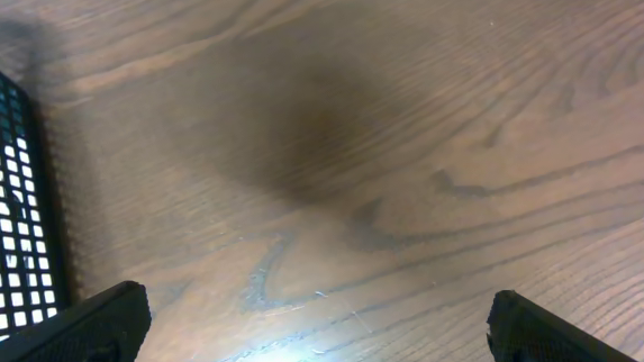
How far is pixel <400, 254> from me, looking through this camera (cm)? Somewhere near 28 centimetres.
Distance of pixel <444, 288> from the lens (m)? The depth is 0.27 metres.
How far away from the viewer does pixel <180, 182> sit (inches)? The depth is 12 inches.
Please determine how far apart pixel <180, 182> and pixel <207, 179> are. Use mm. Around 22 millimetres.
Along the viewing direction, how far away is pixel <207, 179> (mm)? Approximately 295 millimetres.
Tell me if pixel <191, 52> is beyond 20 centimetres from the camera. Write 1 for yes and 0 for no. 1
